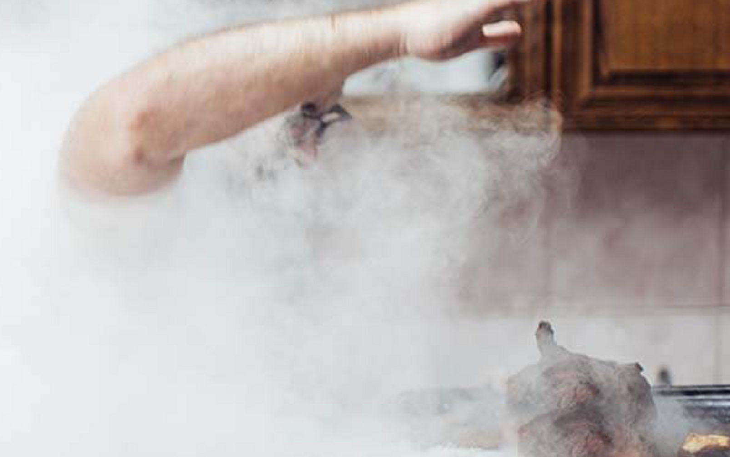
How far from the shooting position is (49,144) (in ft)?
5.24

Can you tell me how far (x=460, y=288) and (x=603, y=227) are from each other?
1.03 ft

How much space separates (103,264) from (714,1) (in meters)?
1.07

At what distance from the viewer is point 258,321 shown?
5.37 ft

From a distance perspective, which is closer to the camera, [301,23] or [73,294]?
[301,23]

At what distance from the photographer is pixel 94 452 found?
4.99 feet

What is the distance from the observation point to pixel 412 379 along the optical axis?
7.77ft

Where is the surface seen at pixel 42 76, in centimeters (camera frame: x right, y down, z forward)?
(-44, -21, 164)

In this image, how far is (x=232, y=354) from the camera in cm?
159

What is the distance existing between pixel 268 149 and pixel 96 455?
18.5 inches

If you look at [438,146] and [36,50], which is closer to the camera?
[36,50]

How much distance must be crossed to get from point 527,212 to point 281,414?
100 centimetres

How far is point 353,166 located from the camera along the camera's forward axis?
77.8 inches

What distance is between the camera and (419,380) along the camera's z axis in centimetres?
237

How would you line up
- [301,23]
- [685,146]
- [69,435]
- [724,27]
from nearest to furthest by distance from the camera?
[301,23] → [69,435] → [724,27] → [685,146]

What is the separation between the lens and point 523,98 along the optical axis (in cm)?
194

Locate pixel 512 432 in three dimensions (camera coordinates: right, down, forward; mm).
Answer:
(174, 241, 1420)

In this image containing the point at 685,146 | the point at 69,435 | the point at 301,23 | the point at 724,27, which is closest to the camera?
the point at 301,23

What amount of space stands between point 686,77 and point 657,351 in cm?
71

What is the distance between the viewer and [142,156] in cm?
131

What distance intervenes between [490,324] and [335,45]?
1230mm

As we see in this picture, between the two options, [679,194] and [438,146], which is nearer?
[438,146]

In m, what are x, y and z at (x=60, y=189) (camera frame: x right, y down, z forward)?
(-0.35, -0.05, 1.41)
